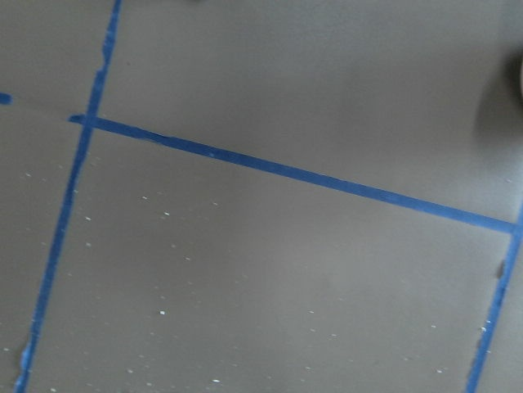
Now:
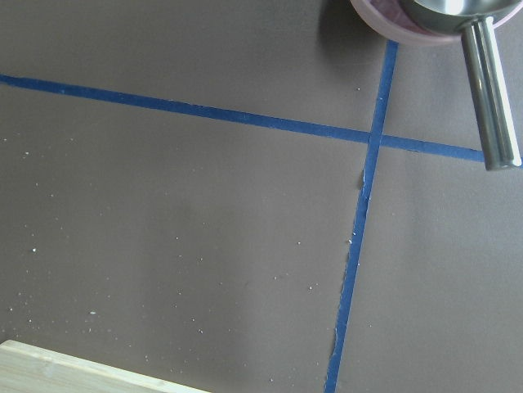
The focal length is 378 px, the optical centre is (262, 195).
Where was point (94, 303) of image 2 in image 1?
[218, 371]
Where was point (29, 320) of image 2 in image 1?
[148, 383]
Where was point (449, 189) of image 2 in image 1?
out of view
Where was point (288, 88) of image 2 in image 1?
[439, 173]
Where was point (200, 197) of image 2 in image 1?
[340, 273]
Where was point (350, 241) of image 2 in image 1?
[482, 329]
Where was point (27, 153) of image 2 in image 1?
[166, 213]
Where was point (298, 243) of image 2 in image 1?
[432, 327]
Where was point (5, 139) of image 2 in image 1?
[143, 196]
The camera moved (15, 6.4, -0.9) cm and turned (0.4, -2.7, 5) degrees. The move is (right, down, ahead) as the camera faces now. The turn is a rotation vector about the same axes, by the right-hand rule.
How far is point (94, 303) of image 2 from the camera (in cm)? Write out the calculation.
In image 1: (218, 371)
Lens distortion: small
Without the rotation = (218, 371) rotated by (-0.4, 2.7, -5) degrees = (251, 376)
Shift in x = 251 - 94 = 157 px
Pixels from centre = 251 - 262 = -11 px
Depth = (focal length × move right - pixels from centre × move ahead) / shift = (378 × 15 - (-11) × (-0.9)) / 157 = (5670 - 9.9) / 157 = 5660.1 / 157 = 36.1 cm
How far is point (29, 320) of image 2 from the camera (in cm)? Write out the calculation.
In image 1: (148, 383)
Lens distortion: small
Without the rotation = (148, 383) rotated by (-0.4, 2.7, -5) degrees = (183, 392)
Shift in x = 183 - 29 = 154 px
Pixels from centre = 183 - 262 = -79 px
Depth = (focal length × move right - pixels from centre × move ahead) / shift = (378 × 15 - (-79) × (-0.9)) / 154 = (5670 - 71.1) / 154 = 5598.9 / 154 = 36.4 cm
